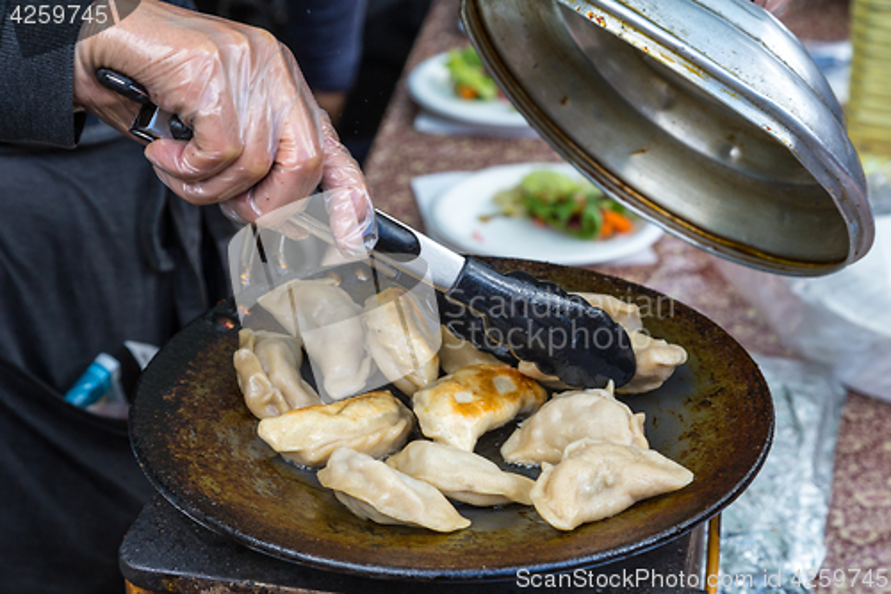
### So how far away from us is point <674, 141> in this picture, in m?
0.701 meters

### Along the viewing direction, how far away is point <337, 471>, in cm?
58.7 centimeters

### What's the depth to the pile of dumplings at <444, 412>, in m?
0.639 meters

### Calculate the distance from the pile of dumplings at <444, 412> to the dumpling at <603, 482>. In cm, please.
10.5 centimeters

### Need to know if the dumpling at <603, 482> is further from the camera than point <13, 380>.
nope

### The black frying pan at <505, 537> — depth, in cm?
56.7 centimeters

